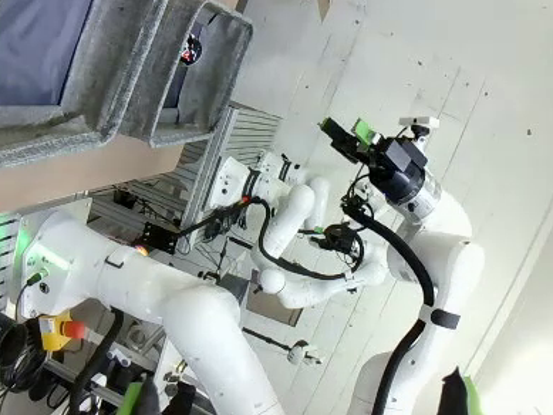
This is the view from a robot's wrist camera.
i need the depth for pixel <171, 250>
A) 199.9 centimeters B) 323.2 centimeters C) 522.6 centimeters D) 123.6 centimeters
A
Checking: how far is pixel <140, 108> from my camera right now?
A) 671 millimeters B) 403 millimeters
A
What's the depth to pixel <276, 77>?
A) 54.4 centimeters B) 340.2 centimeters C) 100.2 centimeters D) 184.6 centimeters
B
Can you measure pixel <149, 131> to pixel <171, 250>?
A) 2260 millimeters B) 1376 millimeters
B
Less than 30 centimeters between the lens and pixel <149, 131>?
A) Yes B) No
B
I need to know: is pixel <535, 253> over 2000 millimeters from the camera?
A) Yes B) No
A
